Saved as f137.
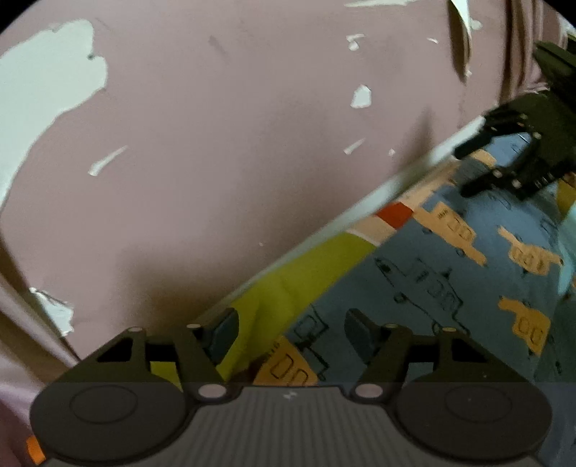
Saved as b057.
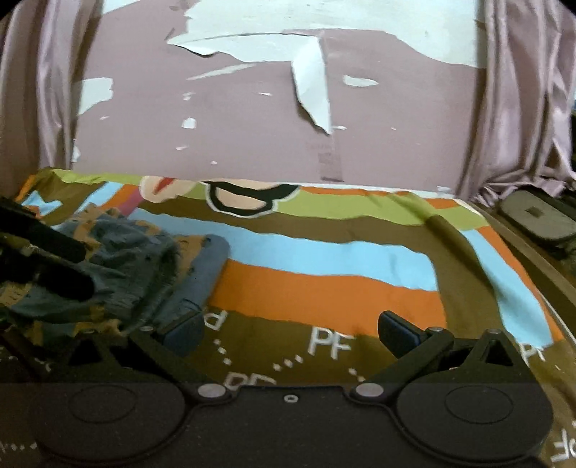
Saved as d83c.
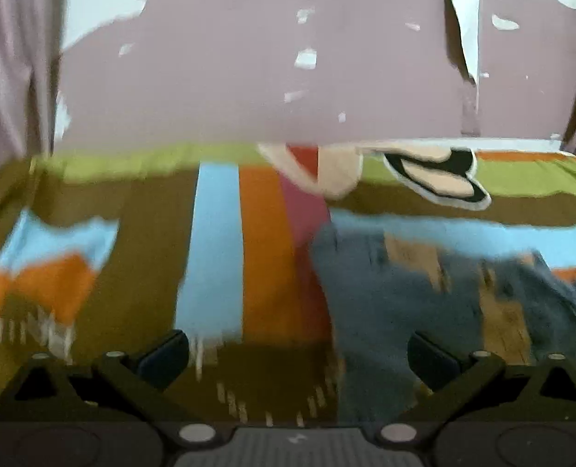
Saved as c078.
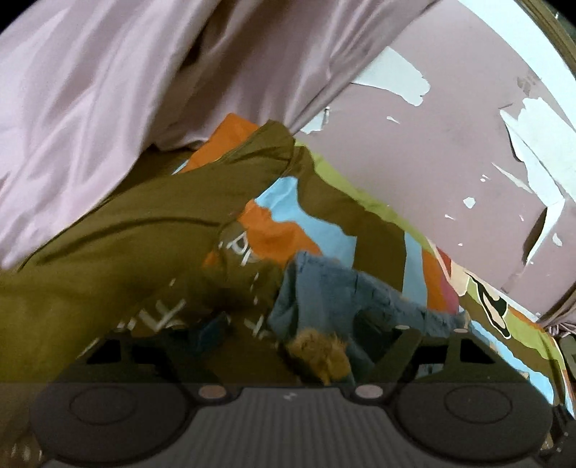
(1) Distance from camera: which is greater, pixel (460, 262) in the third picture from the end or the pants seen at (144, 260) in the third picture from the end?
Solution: Pixel (460, 262) in the third picture from the end.
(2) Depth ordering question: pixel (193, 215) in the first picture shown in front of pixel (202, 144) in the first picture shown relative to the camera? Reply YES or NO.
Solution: NO.
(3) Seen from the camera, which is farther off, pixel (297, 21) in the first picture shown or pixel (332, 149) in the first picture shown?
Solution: Pixel (332, 149) in the first picture shown.
